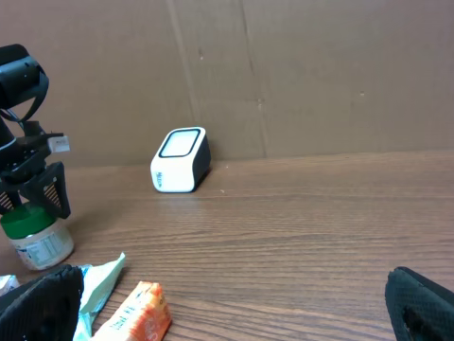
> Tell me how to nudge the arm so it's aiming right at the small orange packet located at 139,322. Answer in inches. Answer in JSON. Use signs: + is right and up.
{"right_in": -3.5, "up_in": -6.3}
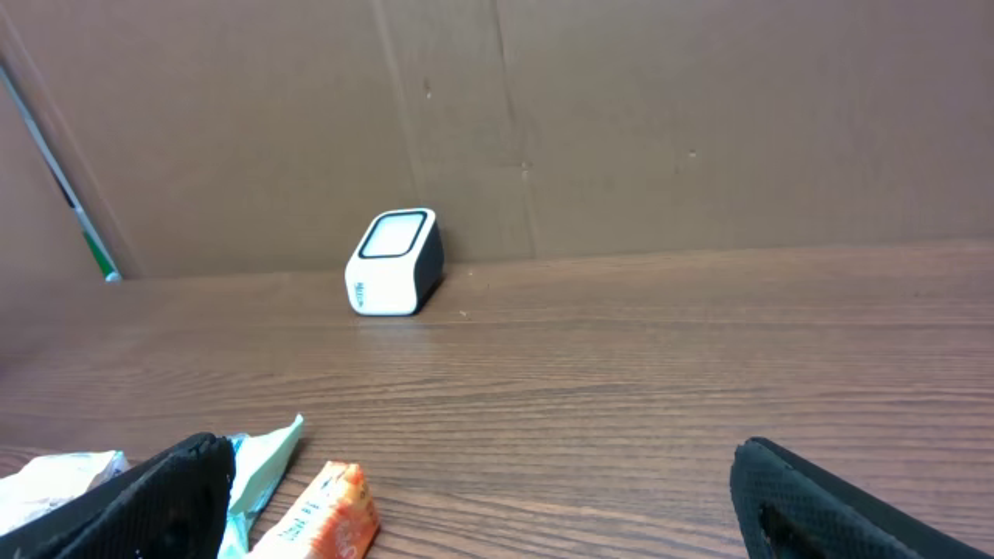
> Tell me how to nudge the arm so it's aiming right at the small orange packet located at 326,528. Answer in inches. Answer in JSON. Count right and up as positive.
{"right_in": -3.5, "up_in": -6.3}
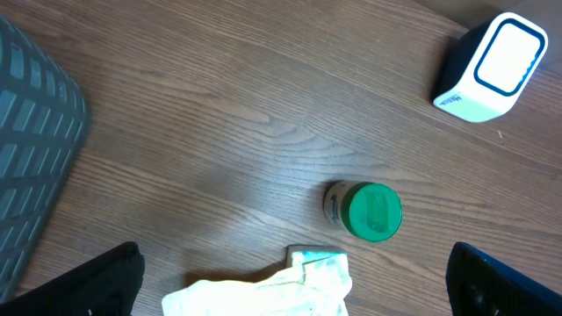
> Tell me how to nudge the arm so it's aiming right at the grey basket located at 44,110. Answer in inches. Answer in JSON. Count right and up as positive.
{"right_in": -7.4, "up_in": 0.3}
